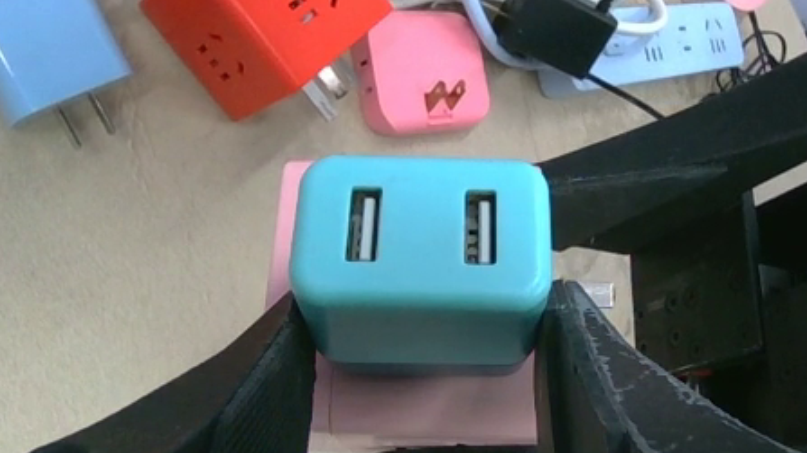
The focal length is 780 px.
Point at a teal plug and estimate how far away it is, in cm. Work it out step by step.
Position in the image: (423, 249)
Endpoints: (291, 261), (551, 268)
Apparent span = √((551 − 291)² + (268 − 261)²) = 260 px
Real span ≈ 4.0 cm
Depth = focal length × real span ÷ apparent span = 780 × 4.0 ÷ 260 = 12.0 cm
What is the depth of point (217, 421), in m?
0.085
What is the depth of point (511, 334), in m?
0.126
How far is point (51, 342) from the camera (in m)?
0.261
